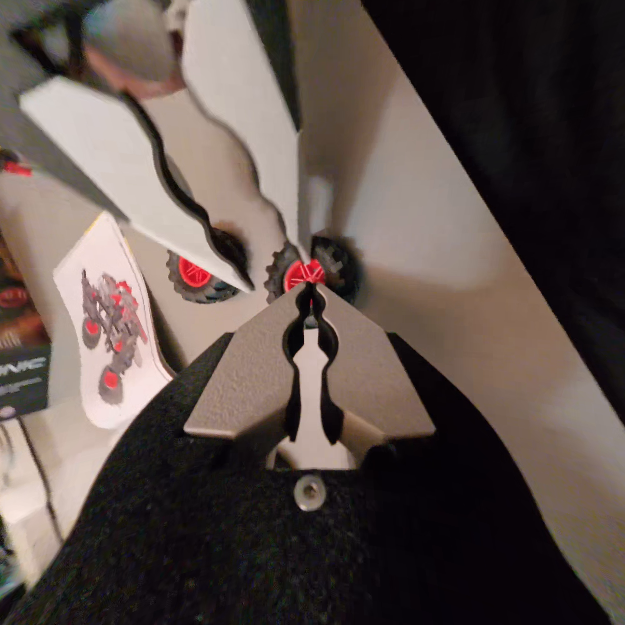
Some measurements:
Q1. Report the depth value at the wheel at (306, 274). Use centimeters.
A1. It's roughly 15.2 cm from the lens.

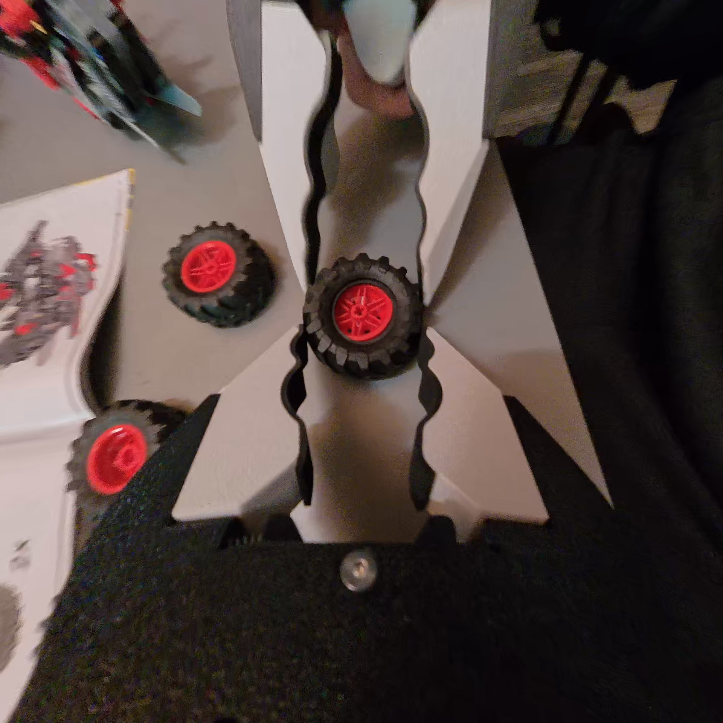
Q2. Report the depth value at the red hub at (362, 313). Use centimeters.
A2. It's roughly 14.0 cm from the lens.

